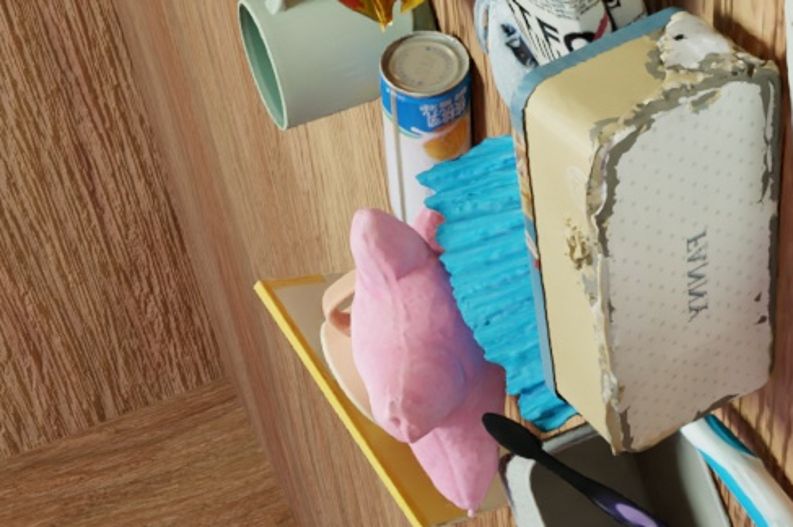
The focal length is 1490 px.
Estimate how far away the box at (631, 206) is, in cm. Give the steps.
Edges: (645, 17), (645, 449)
True size ≈ 17.1 cm
Size in the image = 449 - 17 = 432 px
Depth = focal length * true size / size in the image = 1490 * 17.1 / 432 = 59.0 cm
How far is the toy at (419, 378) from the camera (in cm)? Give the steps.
Edges: (350, 226), (492, 483)
True size ≈ 15.6 cm
Size in the image = sqrt((492 - 350)^2 + (483 - 226)^2) = 294 px
Depth = focal length * true size / size in the image = 1490 * 15.6 / 294 = 79.1 cm
